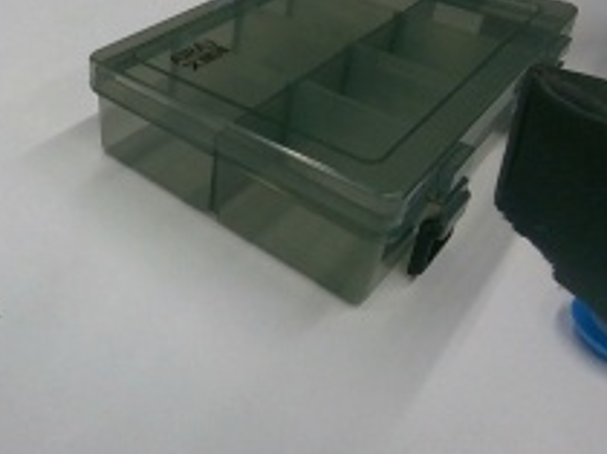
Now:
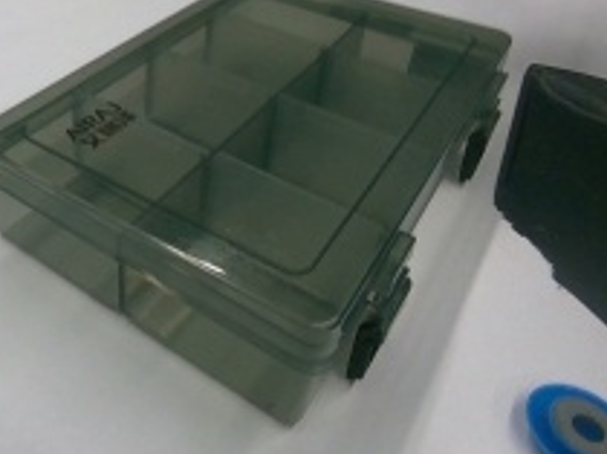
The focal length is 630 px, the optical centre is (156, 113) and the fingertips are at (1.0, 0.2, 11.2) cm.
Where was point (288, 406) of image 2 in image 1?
[355, 288]
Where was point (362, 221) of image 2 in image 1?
[426, 132]
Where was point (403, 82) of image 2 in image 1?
[469, 40]
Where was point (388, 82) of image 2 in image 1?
[456, 39]
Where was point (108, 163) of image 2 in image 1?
[207, 81]
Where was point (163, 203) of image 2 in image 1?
[256, 110]
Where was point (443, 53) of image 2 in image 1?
[506, 22]
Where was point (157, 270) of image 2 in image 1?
[248, 160]
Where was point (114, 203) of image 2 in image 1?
[214, 108]
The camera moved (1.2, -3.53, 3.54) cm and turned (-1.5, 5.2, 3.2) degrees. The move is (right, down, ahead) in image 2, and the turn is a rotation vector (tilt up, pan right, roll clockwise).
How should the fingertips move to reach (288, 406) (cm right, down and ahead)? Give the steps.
Match in image 1: (355, 288)
Lens distortion: small
With the camera's turn undone = (355, 288) rotated by (1.5, -5.2, -3.2) degrees = (301, 257)
Shift in y = 257 - 406 = -149 px
Pixels from centre = 257 - 113 = 144 px
Depth = (focal length * move down - pixels from centre * move ahead) / shift = (630 * (-3.53) - 144 * 3.54) / (-149) = (-2223.9 - 509.76) / (-149) = -2733.66 / (-149) = 18.3 cm
Right of the camera = (x - centre x) * depth / focal length = (288 - 156) * 18.3 / 630 = 3.8 cm
Down from the camera = (y - centre y) * depth / focal length = (406 - 113) * 18.3 / 630 = 8.5 cm
From the fingertips = (right, down, depth) - fingertips = (3.8, 8.5, 18.3) - (1.0, 0.2, 11.2) = (2.8, 8.3, 7.1) cm
Would the fingertips close on that exact spot? no
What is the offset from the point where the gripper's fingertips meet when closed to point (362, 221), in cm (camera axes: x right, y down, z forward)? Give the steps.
Match in image 1: (426, 132)
Lens distortion: small
With the camera's turn undone = (426, 132) rotated by (1.5, -5.2, -3.2) degrees = (361, 102)
Shift in y = 102 - 221 = -119 px
Pixels from centre = 102 - 113 = -11 px
Depth = (focal length * move down - pixels from centre * move ahead) / shift = (630 * (-3.53) - (-11) * 3.54) / (-119) = (-2223.9 - (-38.94)) / (-119) = -2184.96 / (-119) = 18.4 cm
Right of the camera = (x - centre x) * depth / focal length = (362 - 156) * 18.4 / 630 = 6.0 cm
Down from the camera = (y - centre y) * depth / focal length = (221 - 113) * 18.4 / 630 = 3.2 cm
From the fingertips = (right, down, depth) - fingertips = (6.0, 3.2, 18.4) - (1.0, 0.2, 11.2) = (5.0, 3.0, 7.2) cm
Would the fingertips close on that exact spot? no
